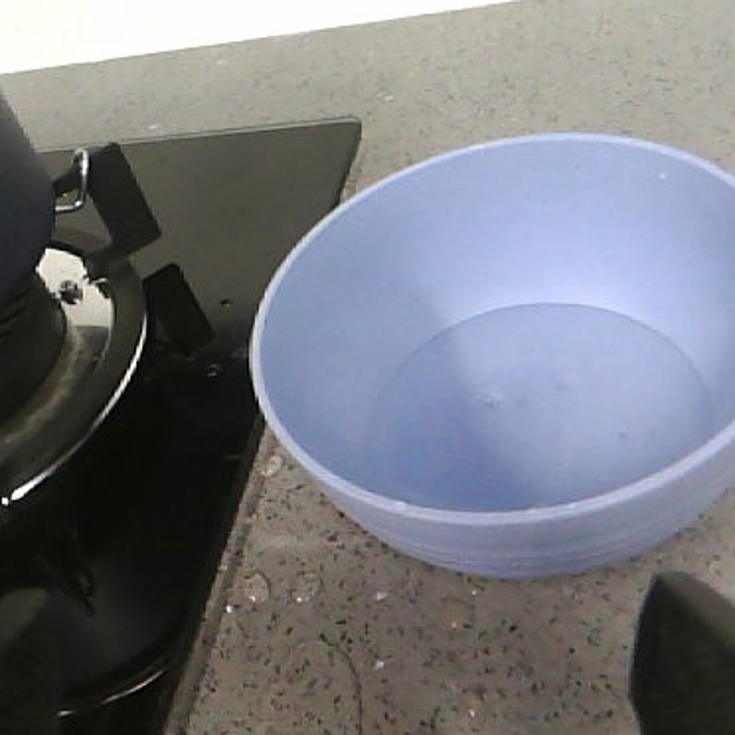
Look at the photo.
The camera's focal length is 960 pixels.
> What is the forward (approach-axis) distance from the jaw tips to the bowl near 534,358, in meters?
0.208 m ahead.
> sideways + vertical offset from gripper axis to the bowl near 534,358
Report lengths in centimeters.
The alignment correction needed for the bowl near 534,358 in the gripper's own frame is 6.3 cm to the right and 3.4 cm down.
